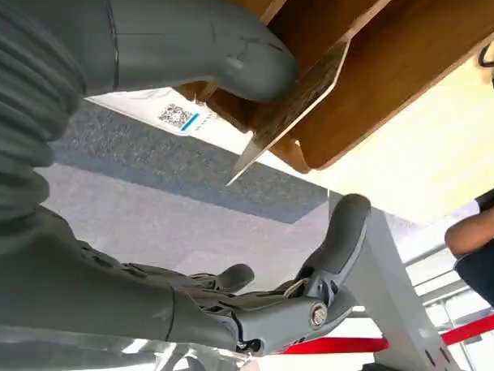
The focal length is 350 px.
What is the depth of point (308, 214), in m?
2.14
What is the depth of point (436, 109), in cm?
36.0
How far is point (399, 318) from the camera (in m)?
1.08
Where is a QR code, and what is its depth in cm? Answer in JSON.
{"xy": [175, 115], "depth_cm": 25.9}
